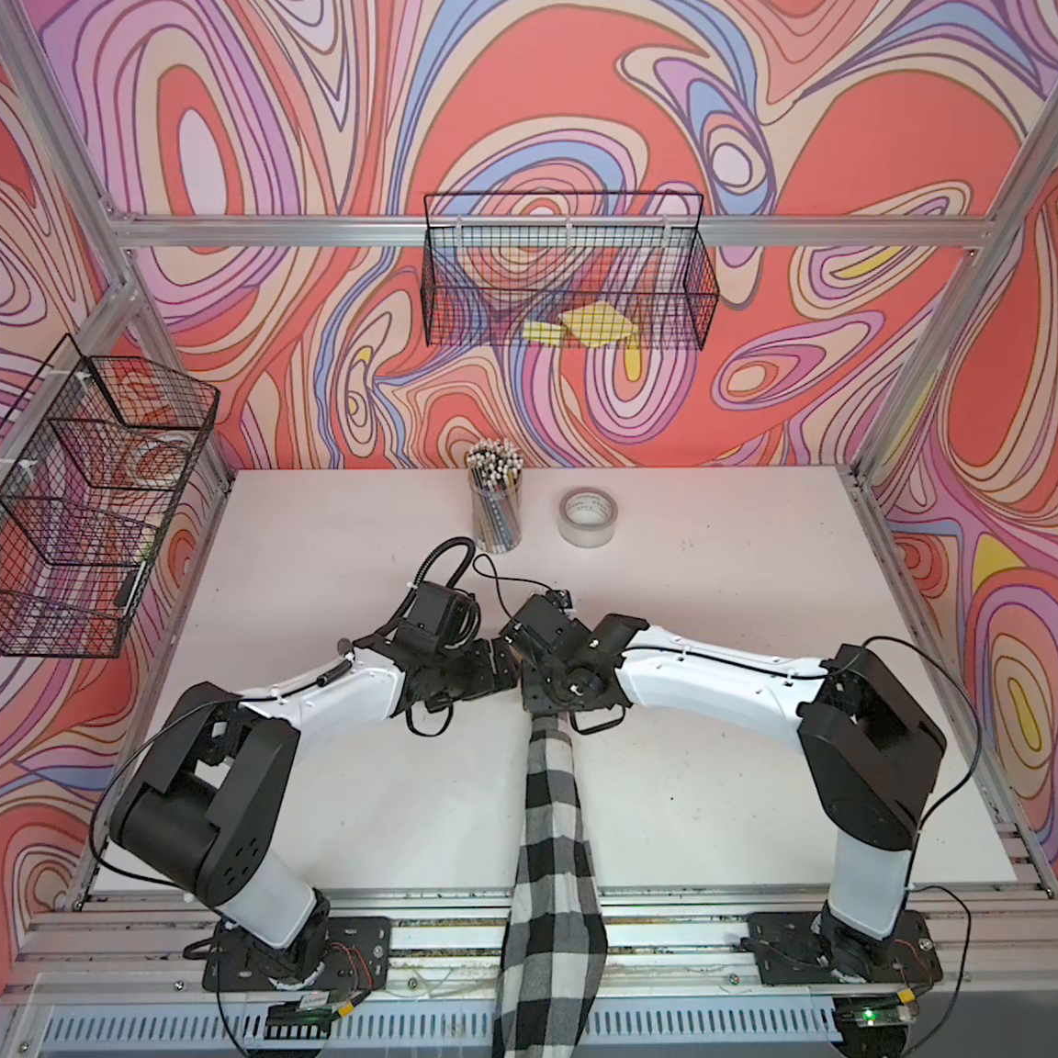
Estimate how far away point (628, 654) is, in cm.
61.6
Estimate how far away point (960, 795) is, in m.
0.51
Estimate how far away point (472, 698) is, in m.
0.83
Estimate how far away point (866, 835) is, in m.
0.50
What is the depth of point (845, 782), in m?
0.47
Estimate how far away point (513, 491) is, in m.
1.02
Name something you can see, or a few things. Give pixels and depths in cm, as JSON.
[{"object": "metal pencil cup", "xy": [494, 465], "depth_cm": 98.5}]
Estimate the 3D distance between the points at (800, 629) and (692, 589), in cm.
17.2
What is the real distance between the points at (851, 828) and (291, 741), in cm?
42.1
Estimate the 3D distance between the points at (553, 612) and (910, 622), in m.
0.68
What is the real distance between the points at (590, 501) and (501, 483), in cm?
22.5
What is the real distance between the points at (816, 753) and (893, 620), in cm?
67.9
